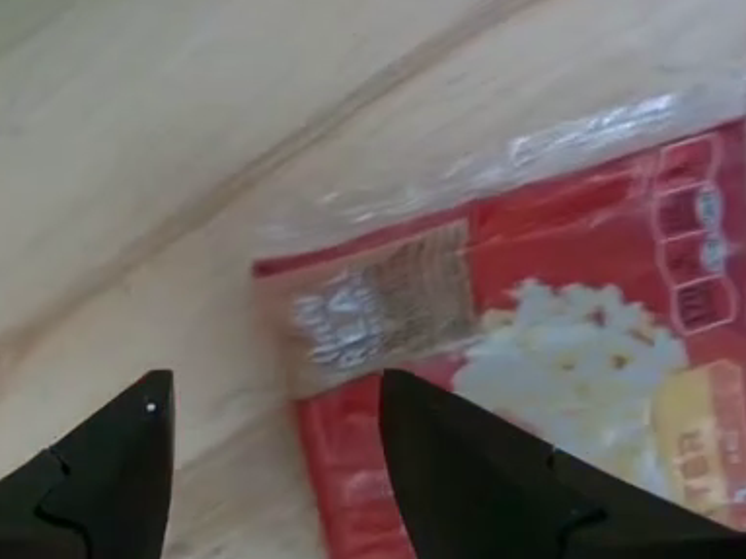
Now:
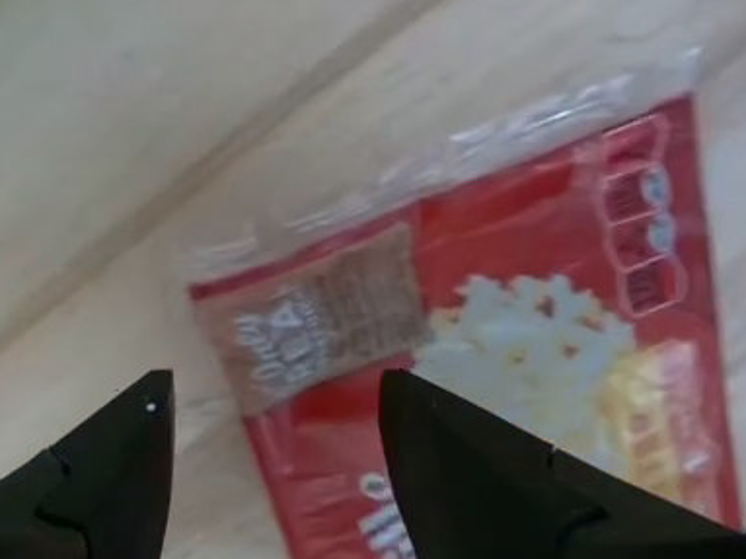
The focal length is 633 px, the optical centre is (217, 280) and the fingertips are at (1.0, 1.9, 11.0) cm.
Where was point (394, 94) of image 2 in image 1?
[453, 103]
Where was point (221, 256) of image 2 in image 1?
[288, 234]
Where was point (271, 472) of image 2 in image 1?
[317, 461]
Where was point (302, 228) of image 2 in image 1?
[365, 215]
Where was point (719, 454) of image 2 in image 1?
out of view
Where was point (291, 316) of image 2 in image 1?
[348, 301]
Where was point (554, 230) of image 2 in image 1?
[607, 241]
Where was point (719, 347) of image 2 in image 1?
out of view
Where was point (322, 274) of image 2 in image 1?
[380, 263]
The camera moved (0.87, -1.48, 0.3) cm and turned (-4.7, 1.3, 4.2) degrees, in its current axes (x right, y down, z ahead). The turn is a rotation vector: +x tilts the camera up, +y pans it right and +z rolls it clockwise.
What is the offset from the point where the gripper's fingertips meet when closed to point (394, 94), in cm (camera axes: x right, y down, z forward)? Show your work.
Same point in image 1: (453, 103)
Lens distortion: small
Corrected for the turn = (453, 103) rotated by (4.7, -1.3, -4.2) degrees = (427, 30)
Parallax in y = 30 − 94 = -64 px
Pixels from centre = 30 − 280 = -250 px
Depth = (focal length × move down − pixels from centre × move ahead) ÷ parallax = (633 × (-1.48) − (-250) × 0.3) ÷ (-64) = (-936.84 − (-75)) ÷ (-64) = -861.84 ÷ (-64) = 13.5 cm
Right of the camera = (x − centre x) × depth ÷ focal length = (394 − 217) × 13.5 ÷ 633 = 3.8 cm
Down from the camera = (y − centre y) × depth ÷ focal length = (94 − 280) × 13.5 ÷ 633 = -4.0 cm
Offset = (right, down, depth) − fingertips = (3.8, -4.0, 13.5) − (1.0, 1.9, 11.0) = (2.8, -5.9, 2.5) cm
Is that point where the fingertips would close? no
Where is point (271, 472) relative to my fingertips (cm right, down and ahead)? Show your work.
Same point in image 1: (317, 461)
Lens distortion: small
Corrected for the turn = (317, 461) rotated by (4.7, -1.3, -4.2) degrees = (311, 398)
Parallax in y = 398 − 472 = -74 px
Pixels from centre = 398 − 280 = 118 px
Depth = (focal length × move down − pixels from centre × move ahead) ÷ parallax = (633 × (-1.48) − 118 × 0.3) ÷ (-74) = (-936.84 − 35.4) ÷ (-74) = -972.24 ÷ (-74) = 13.1 cm
Right of the camera = (x − centre x) × depth ÷ focal length = (271 − 217) × 13.1 ÷ 633 = 1.1 cm
Down from the camera = (y − centre y) × depth ÷ focal length = (472 − 280) × 13.1 ÷ 633 = 4.0 cm
Offset = (right, down, depth) − fingertips = (1.1, 4.0, 13.1) − (1.0, 1.9, 11.0) = (0.1, 2.1, 2.1) cm
Is that point where the fingertips would close? no
